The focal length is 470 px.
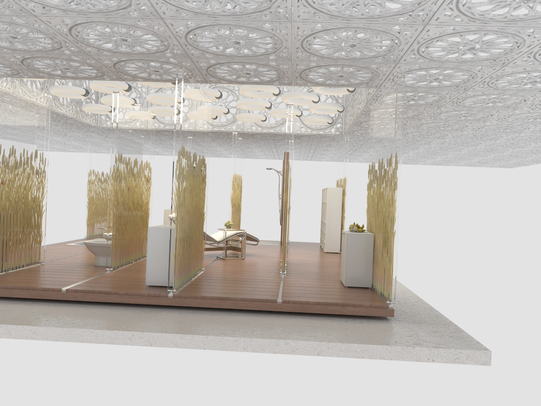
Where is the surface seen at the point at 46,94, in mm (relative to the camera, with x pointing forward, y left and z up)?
(7119, 3408, 1642)

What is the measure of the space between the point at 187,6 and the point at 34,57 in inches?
112

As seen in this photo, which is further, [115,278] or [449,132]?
[449,132]

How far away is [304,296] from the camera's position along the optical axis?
18.1 ft

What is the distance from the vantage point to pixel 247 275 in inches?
273

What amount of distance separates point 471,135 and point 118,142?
310 inches

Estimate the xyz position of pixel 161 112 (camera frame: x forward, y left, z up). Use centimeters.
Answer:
(1093, 253, 210)

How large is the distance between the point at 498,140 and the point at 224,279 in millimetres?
8257

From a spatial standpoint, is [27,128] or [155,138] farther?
[155,138]

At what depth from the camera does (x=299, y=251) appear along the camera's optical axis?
418 inches

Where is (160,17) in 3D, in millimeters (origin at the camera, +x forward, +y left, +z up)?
(4412, 1032, 1744)

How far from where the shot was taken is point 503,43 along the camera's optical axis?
473cm

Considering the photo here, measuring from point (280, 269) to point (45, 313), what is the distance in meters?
3.74

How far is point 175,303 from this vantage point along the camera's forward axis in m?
5.31

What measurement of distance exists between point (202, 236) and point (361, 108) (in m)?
3.85

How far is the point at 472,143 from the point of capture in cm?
1201

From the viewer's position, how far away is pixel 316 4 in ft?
13.0

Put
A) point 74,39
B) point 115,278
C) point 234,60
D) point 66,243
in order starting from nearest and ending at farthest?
point 74,39 < point 234,60 < point 115,278 < point 66,243

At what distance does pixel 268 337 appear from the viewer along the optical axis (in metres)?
4.40

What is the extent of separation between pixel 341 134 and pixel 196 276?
6368 millimetres

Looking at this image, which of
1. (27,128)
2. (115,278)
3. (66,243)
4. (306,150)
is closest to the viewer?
(115,278)

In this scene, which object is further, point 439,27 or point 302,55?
point 302,55

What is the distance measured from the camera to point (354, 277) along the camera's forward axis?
20.5 ft
